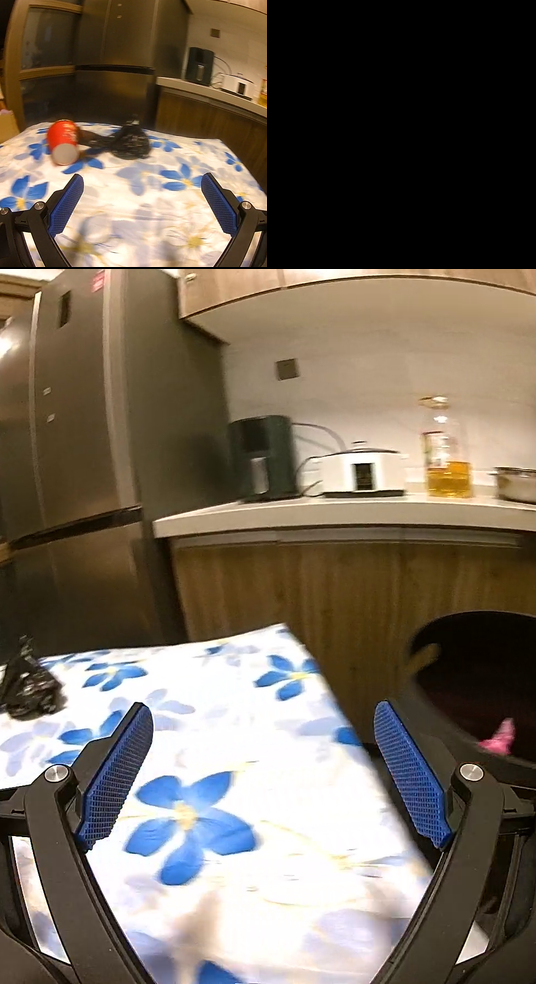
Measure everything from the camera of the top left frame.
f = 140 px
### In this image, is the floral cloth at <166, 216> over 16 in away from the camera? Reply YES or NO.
NO

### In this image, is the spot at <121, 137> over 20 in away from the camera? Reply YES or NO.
NO

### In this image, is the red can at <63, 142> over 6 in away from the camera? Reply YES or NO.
YES

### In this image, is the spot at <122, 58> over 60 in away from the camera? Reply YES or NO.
NO

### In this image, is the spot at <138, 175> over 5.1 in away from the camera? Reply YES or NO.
YES

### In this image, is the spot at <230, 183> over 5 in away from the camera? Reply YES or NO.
YES

